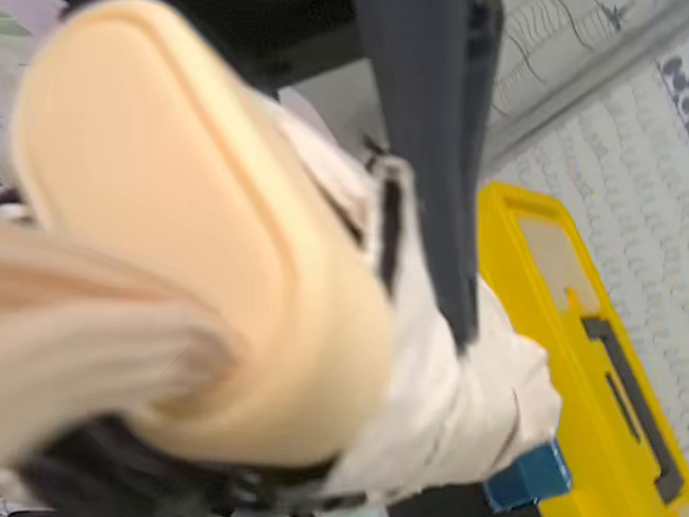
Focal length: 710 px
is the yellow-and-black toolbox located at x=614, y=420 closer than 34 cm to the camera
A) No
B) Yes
A)
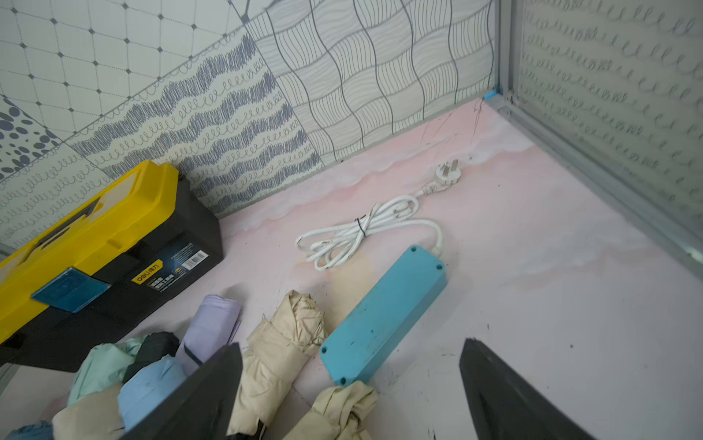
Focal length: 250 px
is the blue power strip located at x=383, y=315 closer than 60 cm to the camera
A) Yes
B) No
A)
